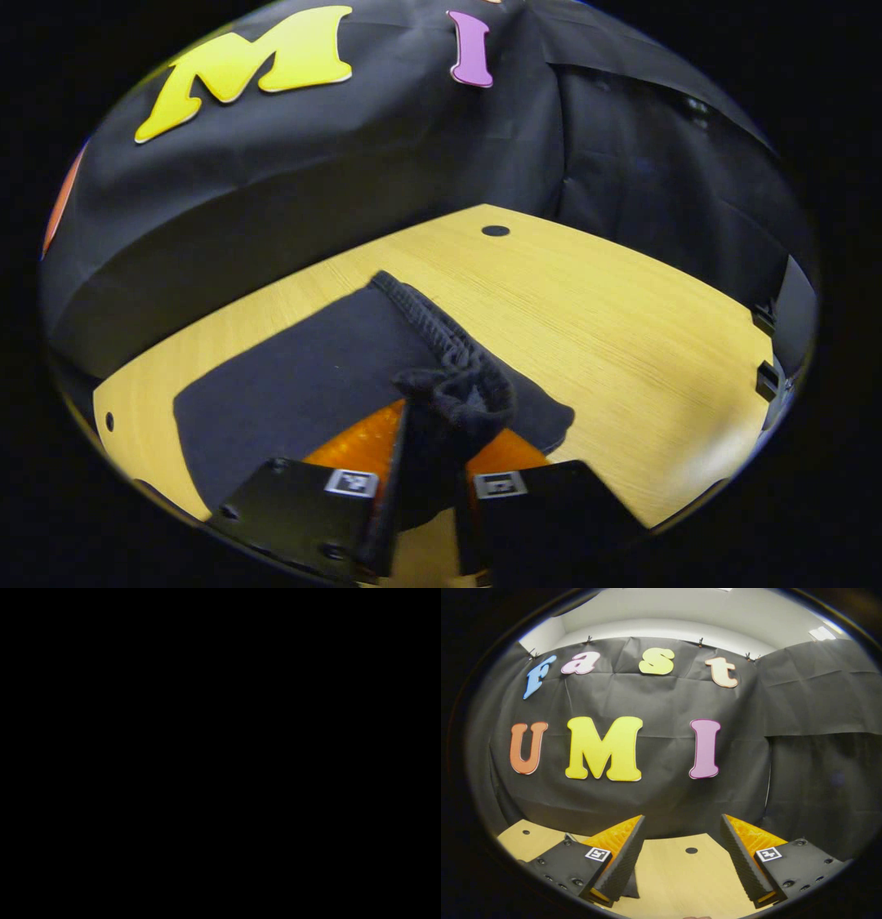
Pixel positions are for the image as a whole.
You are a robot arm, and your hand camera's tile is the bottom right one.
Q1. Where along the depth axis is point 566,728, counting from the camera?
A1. approx. 59 centimetres

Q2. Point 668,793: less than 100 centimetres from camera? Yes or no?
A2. yes

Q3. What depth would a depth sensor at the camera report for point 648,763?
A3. approx. 64 centimetres

